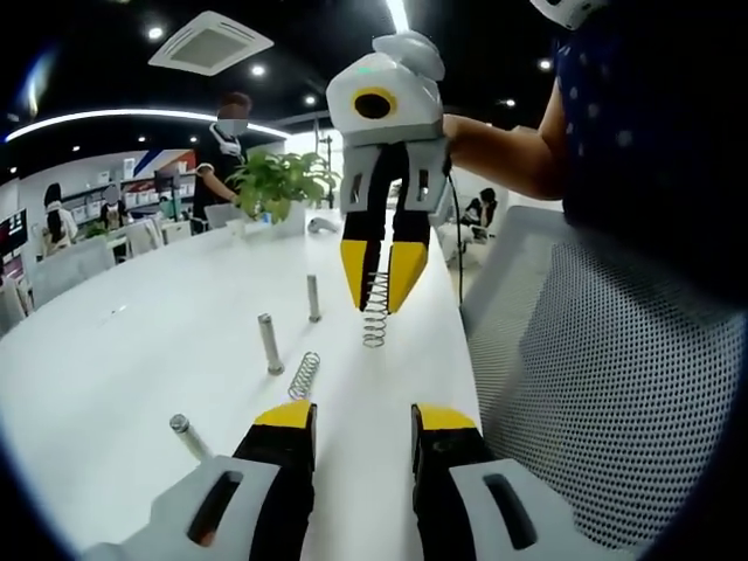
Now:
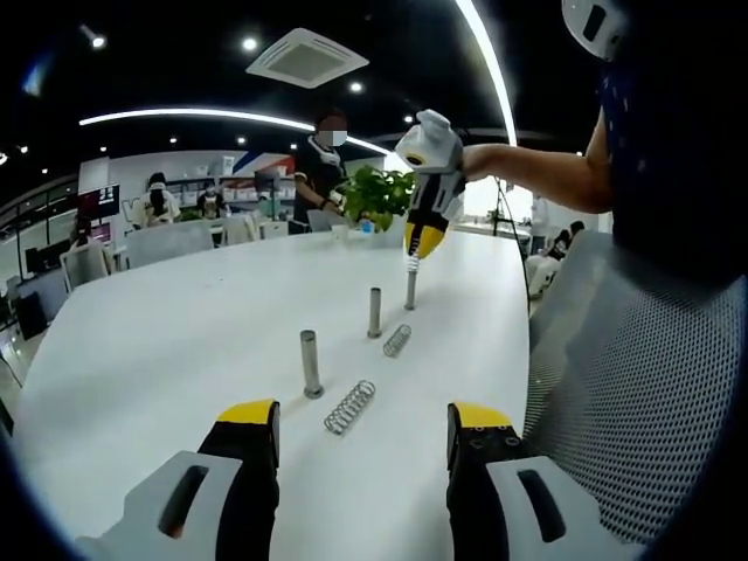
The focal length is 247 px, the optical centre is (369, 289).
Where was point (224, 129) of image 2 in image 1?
[126, 128]
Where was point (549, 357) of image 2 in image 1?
[495, 352]
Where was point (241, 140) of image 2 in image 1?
[141, 139]
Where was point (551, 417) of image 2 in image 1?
[514, 429]
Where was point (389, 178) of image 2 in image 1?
[285, 162]
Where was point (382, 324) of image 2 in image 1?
[286, 344]
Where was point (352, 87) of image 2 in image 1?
[253, 70]
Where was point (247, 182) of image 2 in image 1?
[148, 184]
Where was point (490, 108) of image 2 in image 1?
hidden
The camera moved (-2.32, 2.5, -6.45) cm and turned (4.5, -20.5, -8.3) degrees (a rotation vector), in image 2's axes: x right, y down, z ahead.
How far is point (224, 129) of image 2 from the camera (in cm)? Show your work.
Same point in image 1: (126, 128)
Lens distortion: too large to triangulate
Estimated depth ≈ 341.4 cm
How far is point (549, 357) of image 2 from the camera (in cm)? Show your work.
Same point in image 1: (495, 352)
Lens distortion: too large to triangulate
Estimated depth ≈ 22.9 cm
